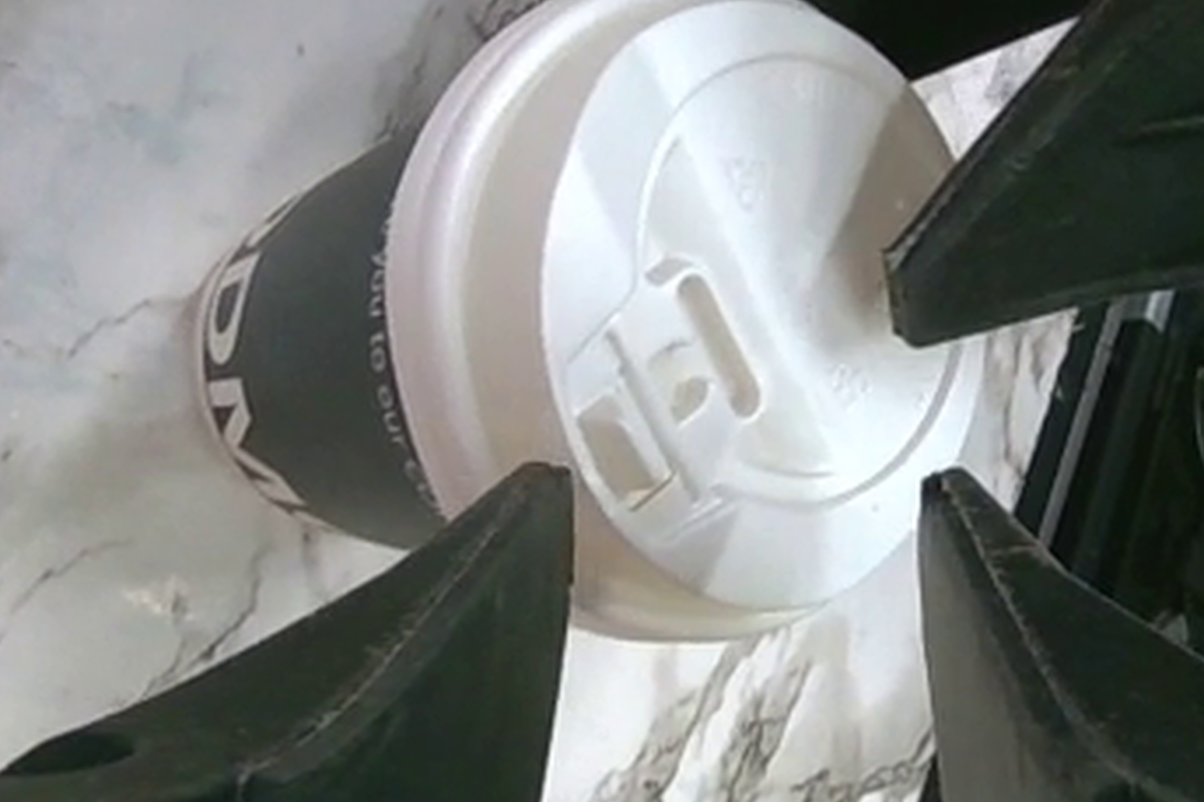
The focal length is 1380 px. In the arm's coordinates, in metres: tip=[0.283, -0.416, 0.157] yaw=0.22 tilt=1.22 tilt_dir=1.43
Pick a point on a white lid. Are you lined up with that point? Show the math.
White lid: pixel (757, 429)
Where the gripper would land if lowered vertically: (641, 505)
Gap right in the picture ≈ 0.018 m
Gap up in the picture ≈ 0.010 m
Picture right, in the arm's axes = (cos(yaw), sin(yaw)) = (cos(0.22), sin(0.22)) = (0.976, 0.218)
Picture up, in the arm's axes = (-sin(yaw), cos(yaw)) = (-0.218, 0.976)
Move = gap right × picture right + gap up × picture up = 0.018 × (0.976, 0.218) + 0.010 × (-0.218, 0.976) = (0.015, 0.014) m
Goal = tip + move = (0.283, -0.416) + (0.015, 0.014) = (0.298, -0.402) m
Length of the move = √(0.015² + 0.014²) = 0.021 m
Lined up (within 0.02 m)? 0.021 ≥ 0.02, so no
